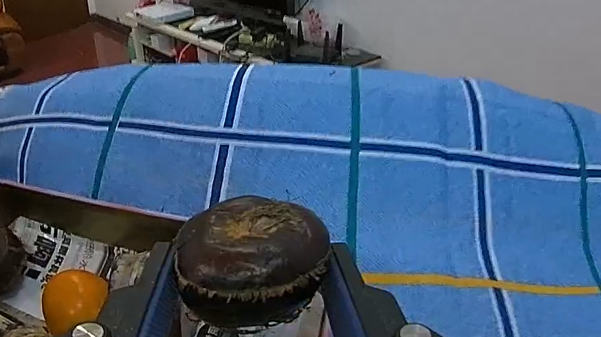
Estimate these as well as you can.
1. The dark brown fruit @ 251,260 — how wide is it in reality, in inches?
1.6 inches.
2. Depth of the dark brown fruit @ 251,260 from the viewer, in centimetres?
10.0 centimetres.
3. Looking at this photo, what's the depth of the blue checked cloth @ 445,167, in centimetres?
22.9 centimetres.
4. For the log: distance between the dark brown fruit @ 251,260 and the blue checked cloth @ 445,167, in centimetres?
17.4 centimetres.
